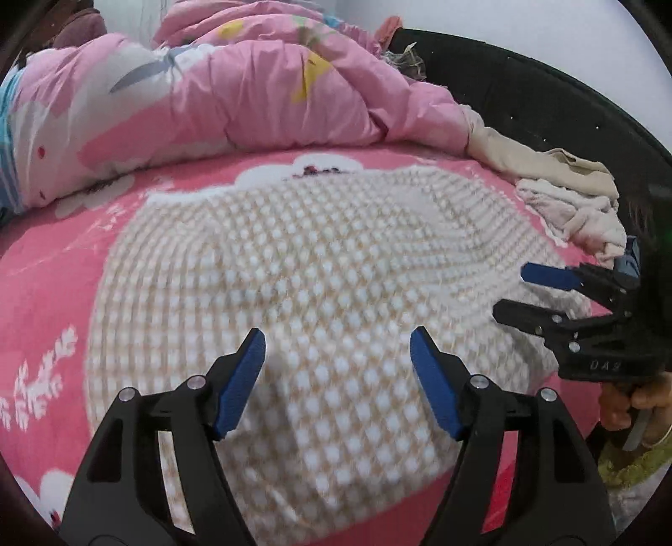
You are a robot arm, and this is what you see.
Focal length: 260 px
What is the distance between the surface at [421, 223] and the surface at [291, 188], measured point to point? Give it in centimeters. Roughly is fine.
12 centimeters
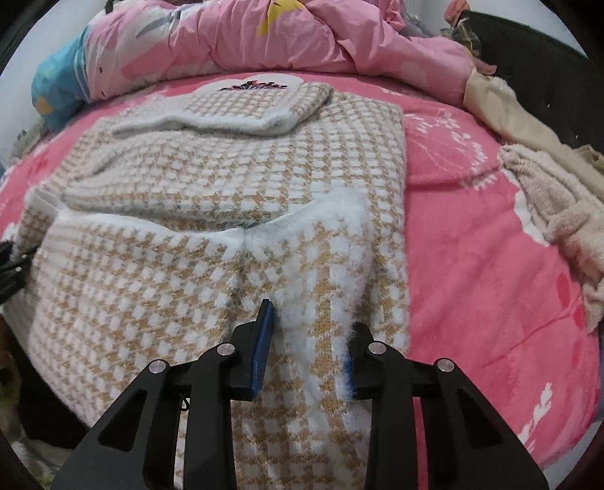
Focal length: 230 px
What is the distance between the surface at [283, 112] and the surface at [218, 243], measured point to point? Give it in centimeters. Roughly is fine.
13 centimeters
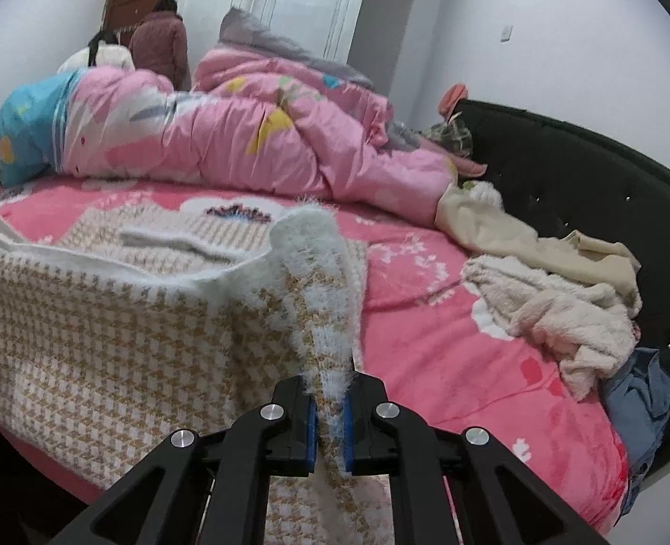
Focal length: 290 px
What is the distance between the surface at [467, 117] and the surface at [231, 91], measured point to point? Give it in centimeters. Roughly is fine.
111 centimeters
